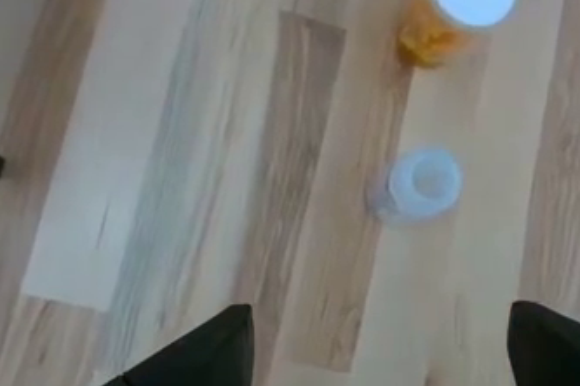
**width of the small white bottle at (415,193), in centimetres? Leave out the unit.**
3.3

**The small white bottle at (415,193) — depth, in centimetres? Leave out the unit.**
26.4

